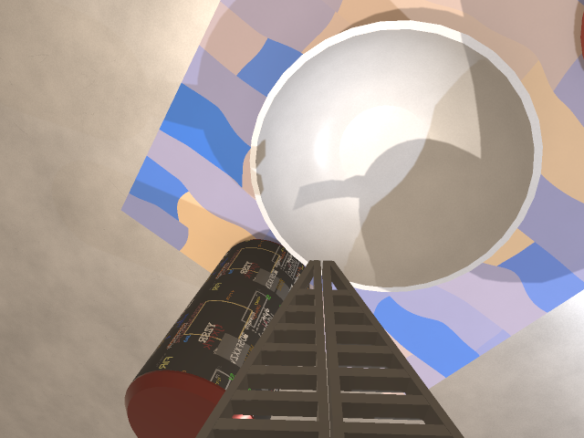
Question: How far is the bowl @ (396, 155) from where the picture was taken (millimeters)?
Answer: Approx. 209 mm.

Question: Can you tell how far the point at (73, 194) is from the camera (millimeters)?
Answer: Approx. 279 mm.

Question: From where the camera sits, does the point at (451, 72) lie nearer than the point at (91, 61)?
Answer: Yes.

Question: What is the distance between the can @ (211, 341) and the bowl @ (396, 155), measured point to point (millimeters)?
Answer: Approx. 137 mm.

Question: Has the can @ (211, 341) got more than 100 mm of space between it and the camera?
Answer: Yes.

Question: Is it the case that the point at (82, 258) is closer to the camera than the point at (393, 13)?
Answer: No.

